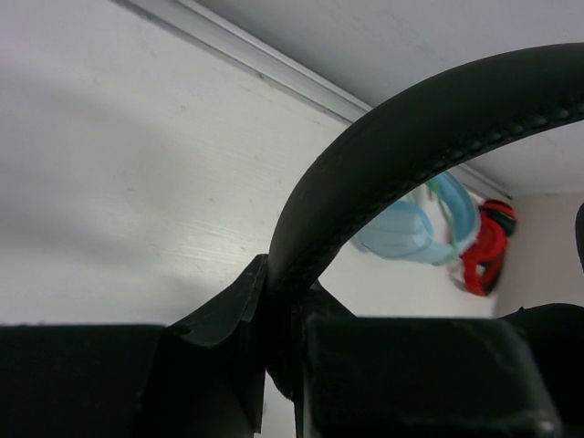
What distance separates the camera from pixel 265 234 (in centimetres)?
47.4

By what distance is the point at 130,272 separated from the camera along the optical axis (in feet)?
1.252

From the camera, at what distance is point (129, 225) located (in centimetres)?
37.8

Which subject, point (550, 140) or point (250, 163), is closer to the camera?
point (250, 163)

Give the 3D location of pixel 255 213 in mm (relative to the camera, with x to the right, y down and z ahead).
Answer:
(-50, -13, 463)

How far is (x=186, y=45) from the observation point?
15.81 inches

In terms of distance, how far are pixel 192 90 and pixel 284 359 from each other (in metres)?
0.374

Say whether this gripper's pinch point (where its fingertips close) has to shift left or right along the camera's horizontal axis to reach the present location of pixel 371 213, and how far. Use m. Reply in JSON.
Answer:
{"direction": "right", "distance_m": 0.025}

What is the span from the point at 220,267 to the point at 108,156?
0.176 m

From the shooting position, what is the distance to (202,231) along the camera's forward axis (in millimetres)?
424

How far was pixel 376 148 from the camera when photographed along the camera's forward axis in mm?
91

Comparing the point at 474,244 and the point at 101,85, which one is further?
the point at 474,244

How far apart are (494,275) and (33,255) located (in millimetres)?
794

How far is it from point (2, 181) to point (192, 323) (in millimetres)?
342

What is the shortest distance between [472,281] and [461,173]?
0.227m

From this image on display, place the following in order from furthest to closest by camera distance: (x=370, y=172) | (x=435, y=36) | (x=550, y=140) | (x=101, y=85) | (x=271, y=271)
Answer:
(x=550, y=140) → (x=435, y=36) → (x=101, y=85) → (x=271, y=271) → (x=370, y=172)

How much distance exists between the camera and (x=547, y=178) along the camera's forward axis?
775 millimetres

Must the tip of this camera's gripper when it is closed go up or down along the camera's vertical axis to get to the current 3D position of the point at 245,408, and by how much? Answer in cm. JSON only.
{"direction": "down", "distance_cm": 2.3}

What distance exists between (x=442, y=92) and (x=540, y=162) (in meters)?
0.775

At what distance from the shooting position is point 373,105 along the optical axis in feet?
2.015

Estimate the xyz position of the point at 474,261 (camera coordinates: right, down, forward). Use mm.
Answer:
(339, 71, 670)

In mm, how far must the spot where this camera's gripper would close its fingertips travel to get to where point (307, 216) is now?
53

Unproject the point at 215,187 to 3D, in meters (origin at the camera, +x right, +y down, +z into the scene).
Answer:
(-0.095, -0.044, 0.431)

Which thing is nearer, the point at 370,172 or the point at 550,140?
the point at 370,172

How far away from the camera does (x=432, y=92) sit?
0.091m

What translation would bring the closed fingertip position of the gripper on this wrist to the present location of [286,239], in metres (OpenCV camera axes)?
(0.004, -0.012, -0.044)

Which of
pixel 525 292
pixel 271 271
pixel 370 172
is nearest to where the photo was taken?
pixel 370 172
